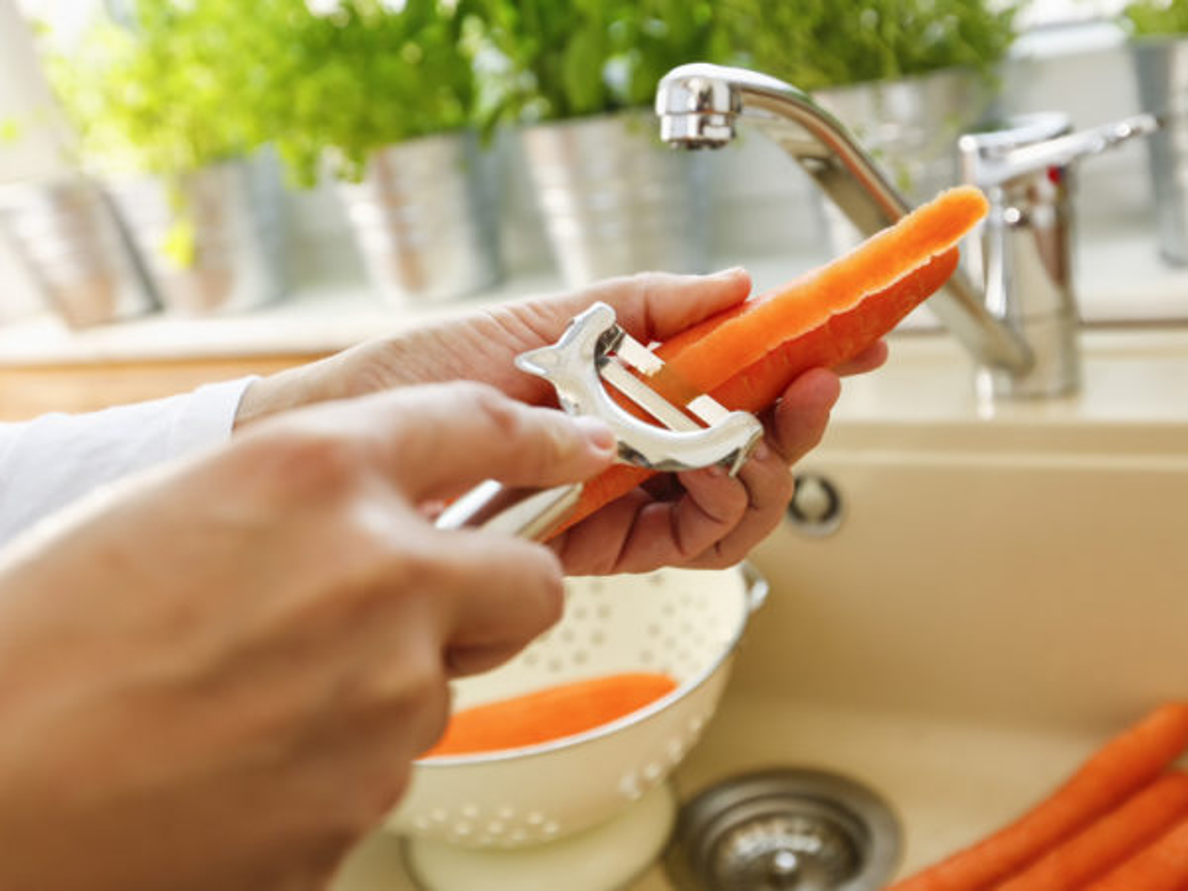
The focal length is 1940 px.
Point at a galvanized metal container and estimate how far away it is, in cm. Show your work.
Position in the image: (618, 197)
Edges: (521, 133), (707, 256)
Apparent size = √((707 - 521)² + (256 - 133)²) = 223 px
True size ≈ 13.0 cm
Distance from the camera = focal length · true size / apparent size = 1940 · 13.0 / 223 = 113.1 cm
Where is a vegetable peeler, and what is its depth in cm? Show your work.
Position in the image: (638, 438)
Edges: (440, 517), (686, 387)
Apparent size = √((686 - 440)² + (517 - 387)²) = 278 px
True size ≈ 9.2 cm
Distance from the camera = focal length · true size / apparent size = 1940 · 9.2 / 278 = 64.2 cm
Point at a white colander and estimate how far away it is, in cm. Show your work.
Position in the image: (614, 749)
Edges: (436, 840), (753, 571)
Apparent size = √((753 - 436)² + (840 - 571)²) = 416 px
True size ≈ 19.1 cm
Distance from the camera = focal length · true size / apparent size = 1940 · 19.1 / 416 = 89.1 cm
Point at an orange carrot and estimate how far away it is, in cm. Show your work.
Position in the image: (808, 321)
Edges: (563, 527), (983, 202)
Apparent size = √((983 - 563)² + (527 - 202)²) = 531 px
True size ≈ 19.5 cm
Distance from the camera = focal length · true size / apparent size = 1940 · 19.5 / 531 = 71.2 cm
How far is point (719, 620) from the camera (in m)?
0.98
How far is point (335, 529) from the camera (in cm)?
53.1
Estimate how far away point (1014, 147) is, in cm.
89.3
